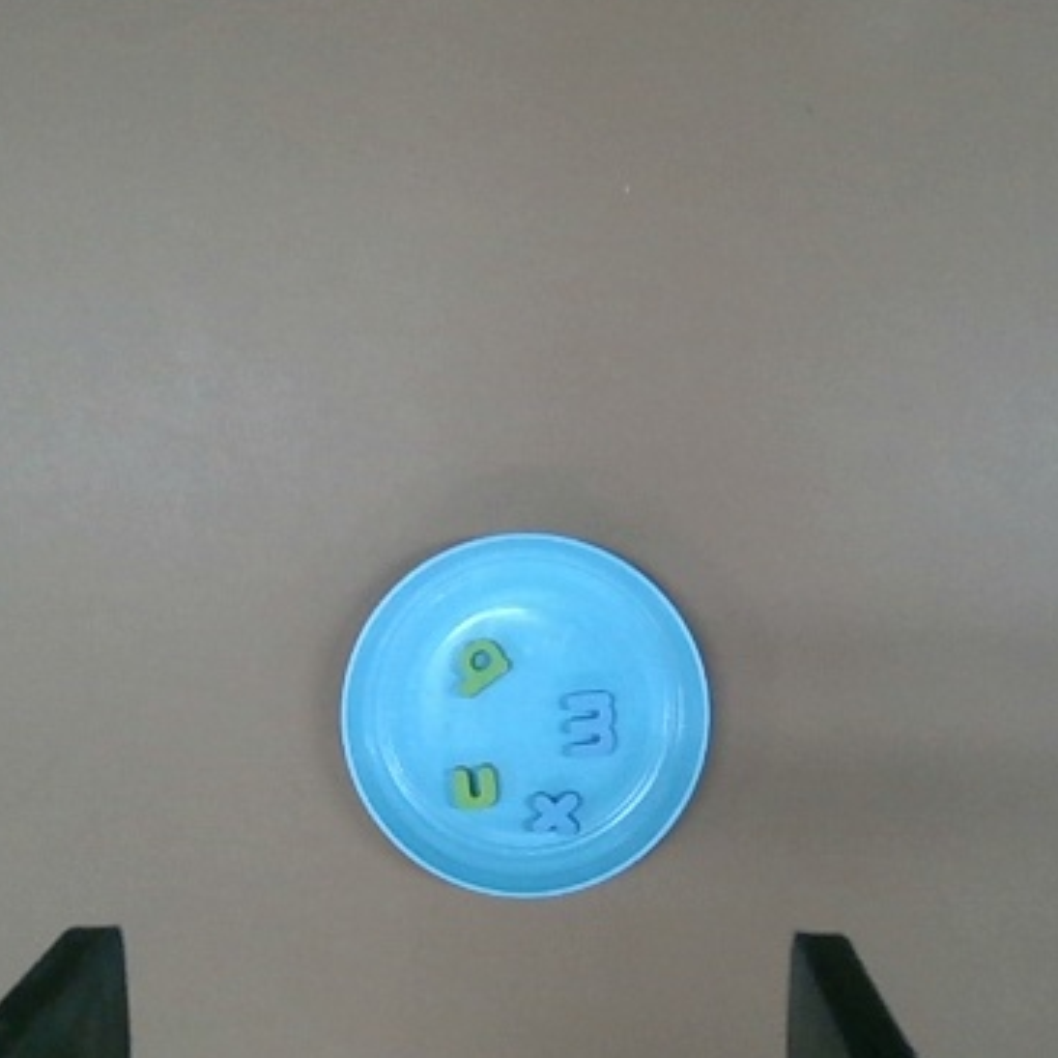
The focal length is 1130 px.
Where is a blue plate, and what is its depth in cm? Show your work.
Position in the image: (529, 705)
Edge pixels: (343, 715), (708, 715)
Span in pixels = 708 − 343 = 365 px
Physical span ≈ 19.9 cm
Depth = focal length × physical span ÷ span in pixels = 1130 × 19.9 ÷ 365 = 61.6 cm
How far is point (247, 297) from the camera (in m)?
0.623
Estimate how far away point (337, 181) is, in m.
0.621
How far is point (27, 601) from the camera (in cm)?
62.9
